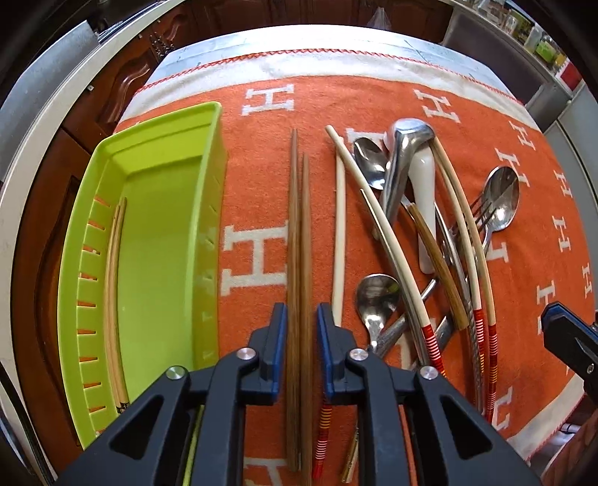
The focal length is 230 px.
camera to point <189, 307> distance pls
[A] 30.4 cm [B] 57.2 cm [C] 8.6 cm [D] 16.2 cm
[C]
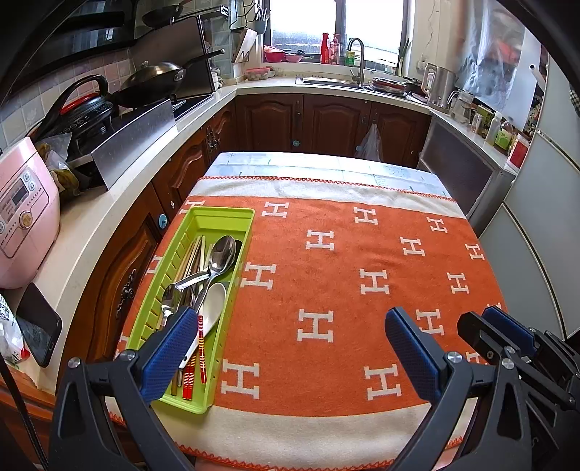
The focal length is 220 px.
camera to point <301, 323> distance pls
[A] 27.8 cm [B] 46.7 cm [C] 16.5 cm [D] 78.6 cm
[A]
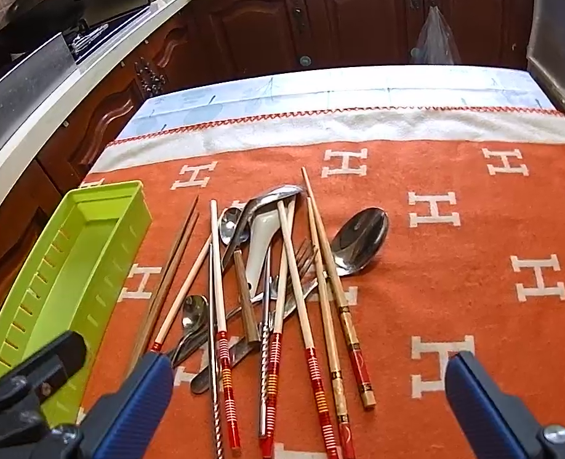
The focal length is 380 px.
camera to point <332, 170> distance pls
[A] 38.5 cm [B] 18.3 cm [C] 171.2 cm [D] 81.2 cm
[A]
